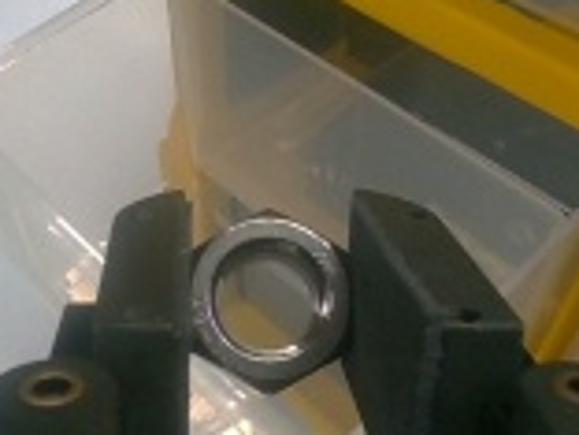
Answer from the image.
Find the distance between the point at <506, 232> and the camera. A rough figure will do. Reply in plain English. The depth of the point at <506, 232> is 18 cm.
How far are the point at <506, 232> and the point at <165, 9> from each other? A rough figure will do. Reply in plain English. The Euclidean distance from the point at <506, 232> to the point at <165, 9> measures 10 cm.
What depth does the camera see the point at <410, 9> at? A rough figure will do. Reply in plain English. Relative to the camera, the point at <410, 9> sits at a depth of 17 cm.
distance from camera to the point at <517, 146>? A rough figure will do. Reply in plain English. Looking through the camera, the point at <517, 146> is about 19 cm away.
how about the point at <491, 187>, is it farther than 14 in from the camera nope
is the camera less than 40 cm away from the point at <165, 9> yep
